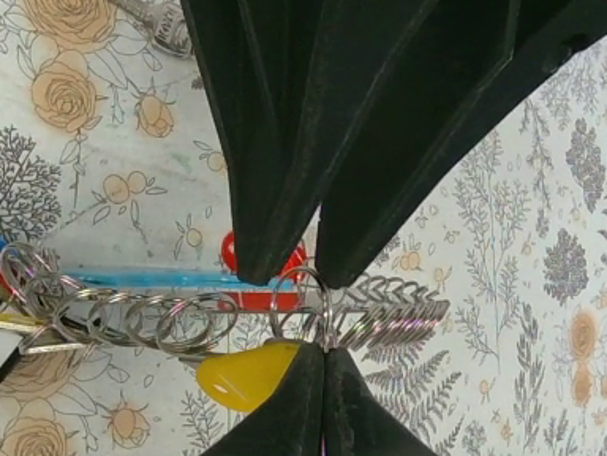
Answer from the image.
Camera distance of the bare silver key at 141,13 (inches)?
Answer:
approximately 11.4in
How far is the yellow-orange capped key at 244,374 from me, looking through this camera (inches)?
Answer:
approximately 6.3in
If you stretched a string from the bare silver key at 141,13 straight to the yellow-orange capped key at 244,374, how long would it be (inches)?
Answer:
approximately 7.7in
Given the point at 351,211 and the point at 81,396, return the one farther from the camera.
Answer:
the point at 81,396
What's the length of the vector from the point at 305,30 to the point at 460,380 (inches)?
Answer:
approximately 12.7in
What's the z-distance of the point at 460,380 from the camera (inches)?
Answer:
approximately 15.5in
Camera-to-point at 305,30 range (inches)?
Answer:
approximately 4.8in
